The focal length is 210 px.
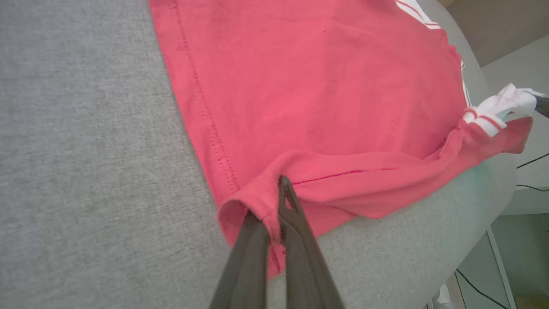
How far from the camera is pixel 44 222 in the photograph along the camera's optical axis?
88mm

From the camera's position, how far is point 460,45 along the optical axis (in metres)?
0.392

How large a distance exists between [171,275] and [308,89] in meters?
0.150

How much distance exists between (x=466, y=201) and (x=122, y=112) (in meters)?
0.380

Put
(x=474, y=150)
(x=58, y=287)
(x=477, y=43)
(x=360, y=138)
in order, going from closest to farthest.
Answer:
(x=58, y=287)
(x=360, y=138)
(x=474, y=150)
(x=477, y=43)

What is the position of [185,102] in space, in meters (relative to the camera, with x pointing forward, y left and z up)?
(0.123, 0.052, 0.036)

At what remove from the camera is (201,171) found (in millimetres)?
121

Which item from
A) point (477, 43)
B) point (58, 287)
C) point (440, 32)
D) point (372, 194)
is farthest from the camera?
point (477, 43)

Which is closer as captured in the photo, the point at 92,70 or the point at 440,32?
the point at 92,70

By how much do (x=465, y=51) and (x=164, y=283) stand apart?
0.602m

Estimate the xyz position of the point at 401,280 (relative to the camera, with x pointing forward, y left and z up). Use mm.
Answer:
(190, -118, -108)

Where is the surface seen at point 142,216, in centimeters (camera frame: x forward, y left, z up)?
(10.5, 6.7, -2.6)

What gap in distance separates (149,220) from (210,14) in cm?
13.9

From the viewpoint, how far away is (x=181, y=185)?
0.115 meters

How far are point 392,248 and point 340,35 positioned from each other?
0.199 m

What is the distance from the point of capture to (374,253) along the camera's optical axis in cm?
17.3

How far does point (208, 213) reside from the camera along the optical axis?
4.68 inches

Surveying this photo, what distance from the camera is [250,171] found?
0.429ft

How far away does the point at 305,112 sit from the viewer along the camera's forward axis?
156mm

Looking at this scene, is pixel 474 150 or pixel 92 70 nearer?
pixel 92 70

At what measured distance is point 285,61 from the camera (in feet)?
0.530

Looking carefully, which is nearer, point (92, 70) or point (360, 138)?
point (92, 70)

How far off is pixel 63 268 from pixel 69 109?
0.075 m
